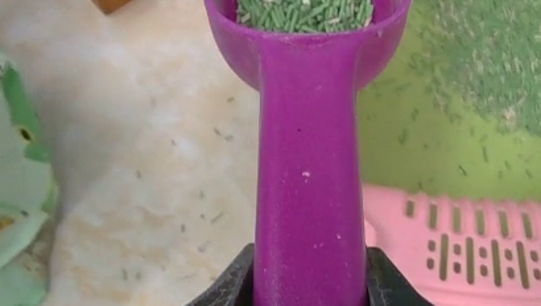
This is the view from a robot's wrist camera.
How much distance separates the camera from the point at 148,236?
Maybe 39.7 cm.
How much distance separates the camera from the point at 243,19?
Maybe 17.5 cm.
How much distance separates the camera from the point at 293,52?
Maybe 13.8 cm.
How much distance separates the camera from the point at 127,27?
Maybe 47.7 cm.
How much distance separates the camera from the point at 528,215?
Maybe 28.2 cm.
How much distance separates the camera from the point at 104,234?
Maybe 40.1 cm.
